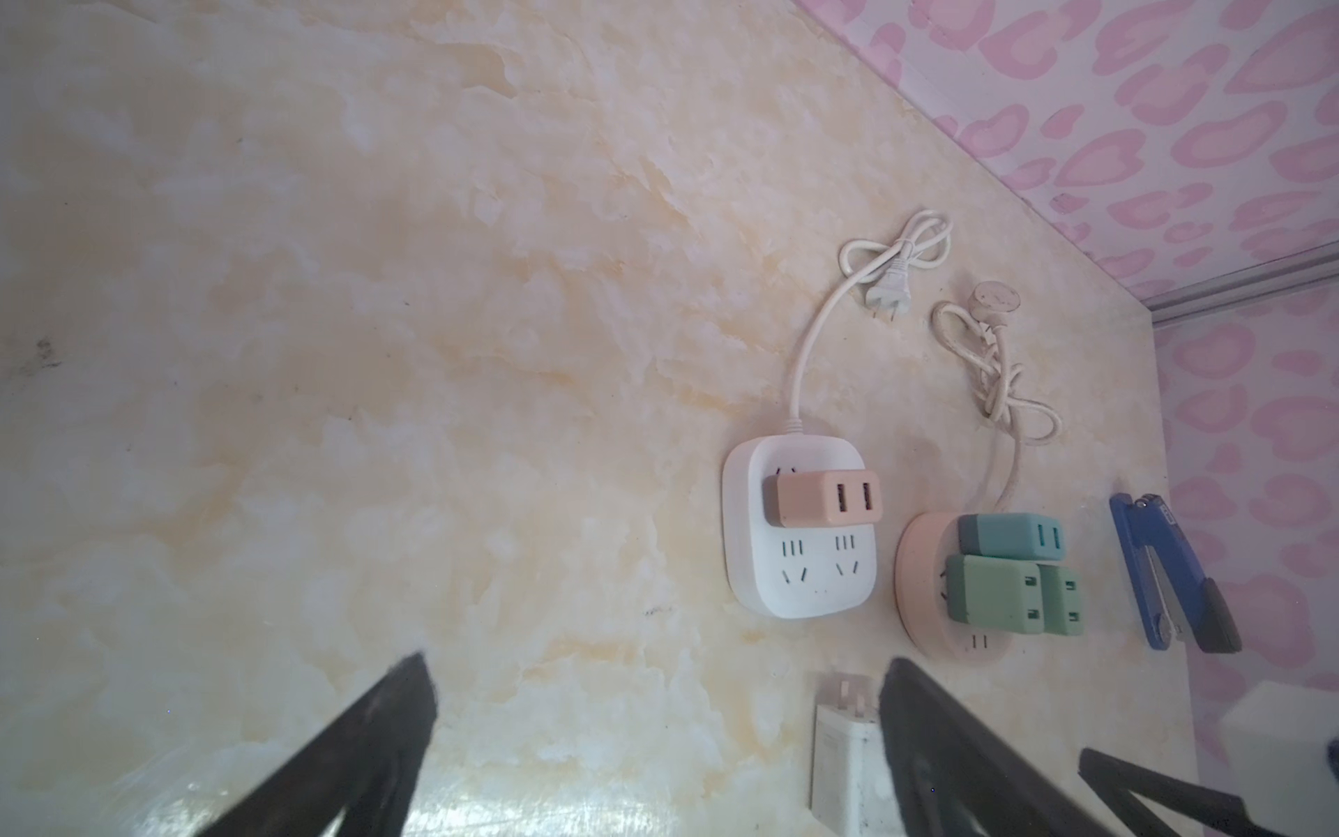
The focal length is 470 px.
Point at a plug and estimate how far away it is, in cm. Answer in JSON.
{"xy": [820, 498], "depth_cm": 22.7}
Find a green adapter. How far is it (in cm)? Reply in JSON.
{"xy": [992, 585], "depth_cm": 29.7}
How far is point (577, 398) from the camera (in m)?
0.257
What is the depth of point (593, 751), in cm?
23.1
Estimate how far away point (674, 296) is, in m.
0.297
